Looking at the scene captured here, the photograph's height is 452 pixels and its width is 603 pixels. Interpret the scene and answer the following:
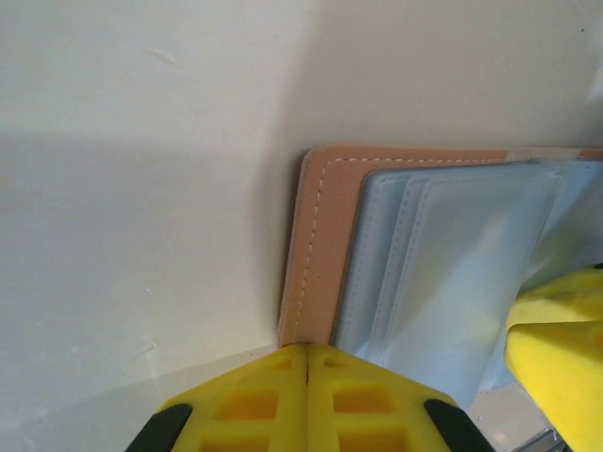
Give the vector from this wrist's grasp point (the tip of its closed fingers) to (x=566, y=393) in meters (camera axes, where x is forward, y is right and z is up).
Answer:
(0.009, 0.073, -0.012)

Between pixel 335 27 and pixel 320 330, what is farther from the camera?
pixel 320 330

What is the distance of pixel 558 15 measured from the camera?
0.09 meters

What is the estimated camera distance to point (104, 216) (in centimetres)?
5.9

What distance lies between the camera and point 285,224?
77 mm

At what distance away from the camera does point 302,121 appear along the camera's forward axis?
0.07m

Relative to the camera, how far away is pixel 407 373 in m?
0.11

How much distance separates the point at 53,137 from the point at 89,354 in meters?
0.04

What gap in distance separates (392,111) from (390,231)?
0.03 m

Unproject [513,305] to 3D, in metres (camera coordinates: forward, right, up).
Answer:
(0.134, 0.077, -0.029)

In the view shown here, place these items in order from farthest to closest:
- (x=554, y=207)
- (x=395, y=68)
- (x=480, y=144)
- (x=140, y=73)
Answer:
(x=554, y=207) > (x=480, y=144) > (x=395, y=68) > (x=140, y=73)

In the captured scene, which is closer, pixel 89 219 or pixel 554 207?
pixel 89 219

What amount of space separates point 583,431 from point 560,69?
98 millimetres

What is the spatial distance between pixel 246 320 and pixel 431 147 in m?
0.06

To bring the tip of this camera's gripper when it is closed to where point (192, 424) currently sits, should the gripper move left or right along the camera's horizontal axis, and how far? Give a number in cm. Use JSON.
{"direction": "left", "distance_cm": 1.9}

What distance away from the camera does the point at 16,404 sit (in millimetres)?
65

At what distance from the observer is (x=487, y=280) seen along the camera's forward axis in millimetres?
113

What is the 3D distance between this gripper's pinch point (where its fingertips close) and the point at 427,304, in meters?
0.04

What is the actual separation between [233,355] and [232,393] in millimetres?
15

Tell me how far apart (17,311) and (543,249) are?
150 mm

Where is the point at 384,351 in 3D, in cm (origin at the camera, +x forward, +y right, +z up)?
(10.1, 2.3, -3.5)

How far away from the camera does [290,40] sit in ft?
0.21

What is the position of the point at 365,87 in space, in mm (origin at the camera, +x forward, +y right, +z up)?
(73, 13, 27)

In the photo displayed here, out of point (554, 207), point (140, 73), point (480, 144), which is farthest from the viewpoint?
point (554, 207)

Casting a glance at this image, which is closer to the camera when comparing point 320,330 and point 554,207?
point 320,330

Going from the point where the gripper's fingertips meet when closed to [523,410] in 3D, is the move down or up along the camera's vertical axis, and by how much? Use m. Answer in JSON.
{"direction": "down", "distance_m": 0.070}

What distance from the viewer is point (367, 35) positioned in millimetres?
69
